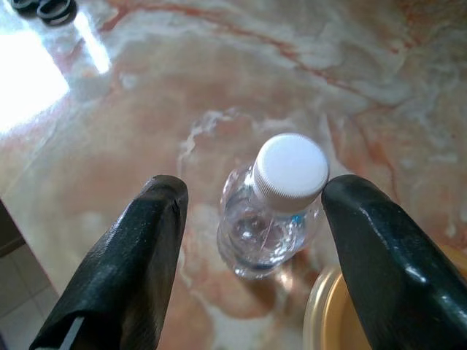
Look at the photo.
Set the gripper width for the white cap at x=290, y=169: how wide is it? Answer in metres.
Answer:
About 0.027 m.
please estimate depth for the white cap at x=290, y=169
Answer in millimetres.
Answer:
About 114 mm.
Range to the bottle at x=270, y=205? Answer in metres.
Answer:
About 0.120 m.
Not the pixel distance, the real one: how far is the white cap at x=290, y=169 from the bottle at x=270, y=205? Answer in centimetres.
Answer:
About 1.7 cm.
